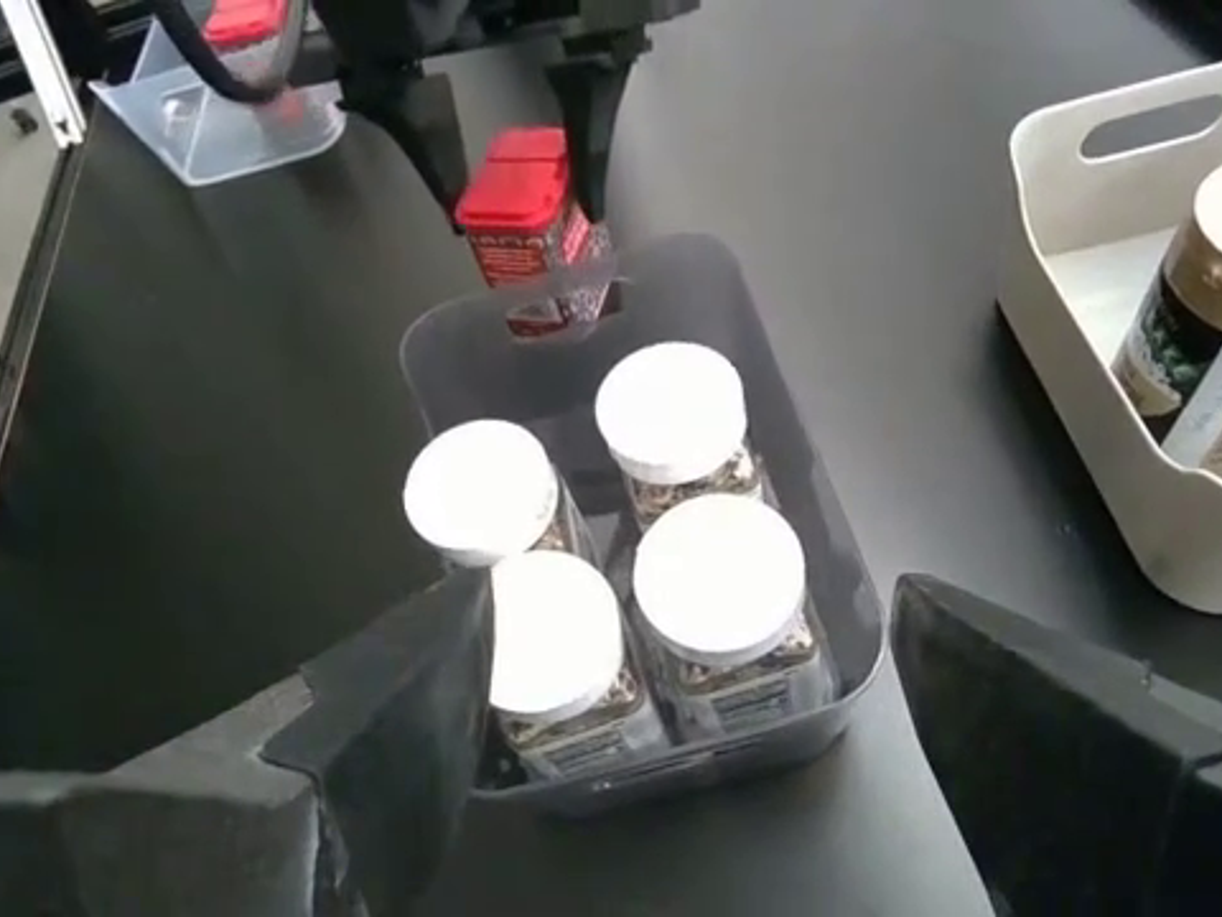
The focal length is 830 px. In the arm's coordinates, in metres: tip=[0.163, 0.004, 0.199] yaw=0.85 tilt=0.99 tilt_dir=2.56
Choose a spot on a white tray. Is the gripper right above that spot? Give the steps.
White tray: pixel (1090, 233)
Spot straight below the gripper: (785, 862)
Gap right in the picture ≈ 0.169 m
Gap up in the picture ≈ 0.253 m
Picture right, in the arm's axes = (cos(yaw), sin(yaw)) = (cos(0.85), sin(0.85)) = (0.660, 0.751)
Picture up, in the arm's axes = (-sin(yaw), cos(yaw)) = (-0.751, 0.660)
Move = gap right × picture right + gap up × picture up = 0.169 × (0.660, 0.751) + 0.253 × (-0.751, 0.660) = (-0.078, 0.294) m
New position = tip + move = (0.163, 0.004) + (-0.078, 0.294) = (0.085, 0.298) m
Distance to move = √((-0.078)² + 0.294²) = 0.304 m
Lined up (within 0.02 m)? 0.304 ≥ 0.02, so no
